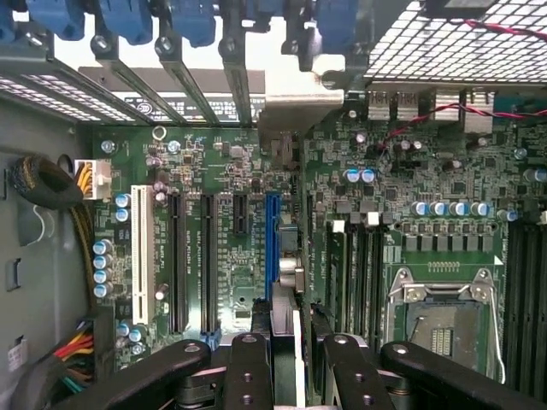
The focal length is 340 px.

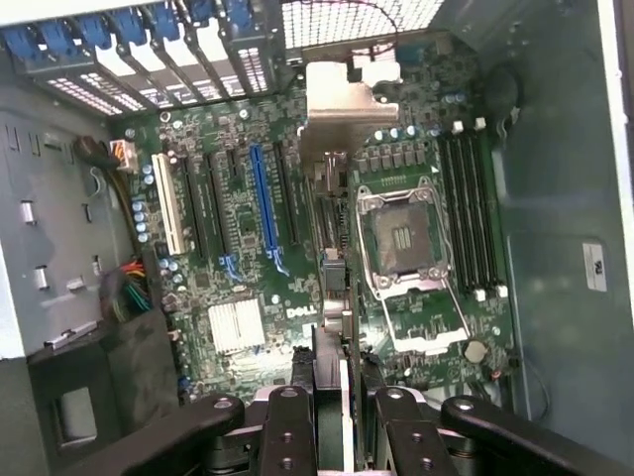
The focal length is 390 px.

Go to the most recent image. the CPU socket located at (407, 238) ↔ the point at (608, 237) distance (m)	0.153
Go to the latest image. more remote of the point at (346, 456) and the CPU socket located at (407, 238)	CPU socket located at (407, 238)
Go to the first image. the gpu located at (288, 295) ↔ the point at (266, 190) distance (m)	0.087
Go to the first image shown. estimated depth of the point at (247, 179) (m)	0.218
